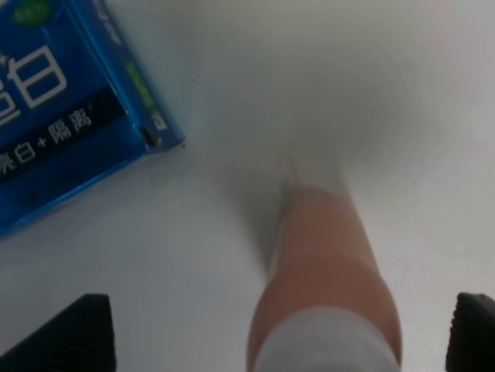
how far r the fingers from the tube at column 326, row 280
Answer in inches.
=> approximately 0.9in
